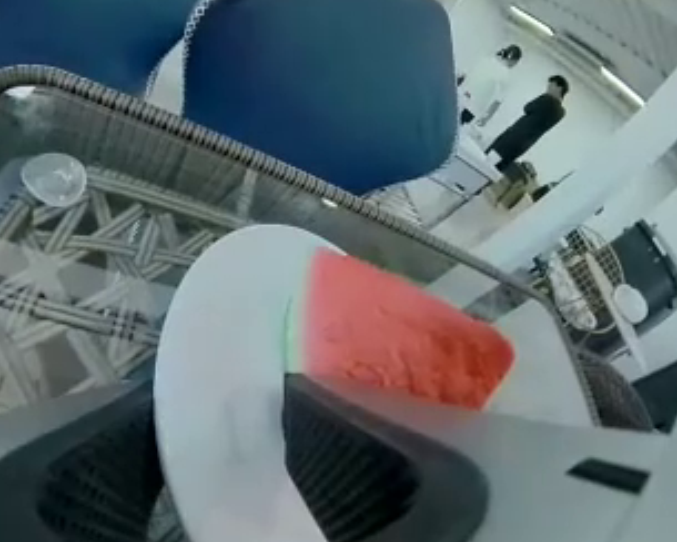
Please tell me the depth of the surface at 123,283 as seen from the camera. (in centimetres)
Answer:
about 11 centimetres
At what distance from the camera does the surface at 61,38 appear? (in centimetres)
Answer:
about 32 centimetres
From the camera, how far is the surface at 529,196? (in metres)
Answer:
about 4.82 metres
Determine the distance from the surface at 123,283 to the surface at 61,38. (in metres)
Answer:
about 0.54 metres
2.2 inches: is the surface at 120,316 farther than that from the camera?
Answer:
yep
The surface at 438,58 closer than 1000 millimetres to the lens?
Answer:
yep
